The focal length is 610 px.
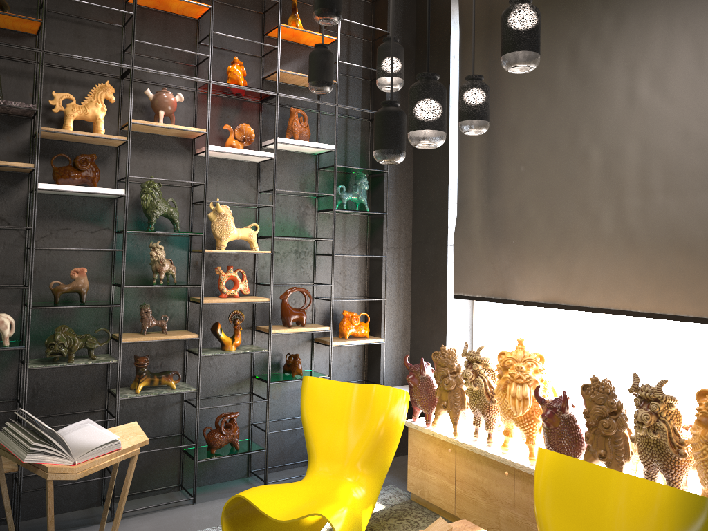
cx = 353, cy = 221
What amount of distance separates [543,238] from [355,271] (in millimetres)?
1618

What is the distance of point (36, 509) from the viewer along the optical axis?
12.0 feet

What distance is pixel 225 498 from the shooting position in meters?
4.02

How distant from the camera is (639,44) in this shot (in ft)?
11.4

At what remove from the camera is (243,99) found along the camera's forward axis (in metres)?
4.47

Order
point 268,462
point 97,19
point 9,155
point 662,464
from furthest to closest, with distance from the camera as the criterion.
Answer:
point 268,462
point 97,19
point 9,155
point 662,464

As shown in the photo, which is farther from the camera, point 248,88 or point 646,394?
point 248,88

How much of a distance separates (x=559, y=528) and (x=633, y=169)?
2080 mm

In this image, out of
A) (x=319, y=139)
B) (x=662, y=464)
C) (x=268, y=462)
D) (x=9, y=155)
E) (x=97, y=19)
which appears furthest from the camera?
(x=319, y=139)

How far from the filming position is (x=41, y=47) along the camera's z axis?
138 inches

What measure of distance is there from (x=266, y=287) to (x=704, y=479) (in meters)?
2.97

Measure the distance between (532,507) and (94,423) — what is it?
2.40 meters

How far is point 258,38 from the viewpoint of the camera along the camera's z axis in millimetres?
4563

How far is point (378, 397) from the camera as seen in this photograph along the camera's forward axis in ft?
11.0

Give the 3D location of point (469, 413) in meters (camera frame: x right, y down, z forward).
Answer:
(0.79, 1.31, 4.17)

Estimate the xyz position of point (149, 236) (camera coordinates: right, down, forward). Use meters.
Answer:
(-1.36, 0.10, 4.07)

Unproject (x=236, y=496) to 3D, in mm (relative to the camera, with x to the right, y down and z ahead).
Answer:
(-574, 1342, 2978)

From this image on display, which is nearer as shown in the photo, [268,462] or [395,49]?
[395,49]

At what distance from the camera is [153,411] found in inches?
159

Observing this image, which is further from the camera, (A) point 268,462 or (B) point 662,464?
(A) point 268,462

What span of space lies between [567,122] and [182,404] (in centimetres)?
314

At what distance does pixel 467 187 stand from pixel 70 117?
273 cm

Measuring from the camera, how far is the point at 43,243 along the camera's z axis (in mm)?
3719
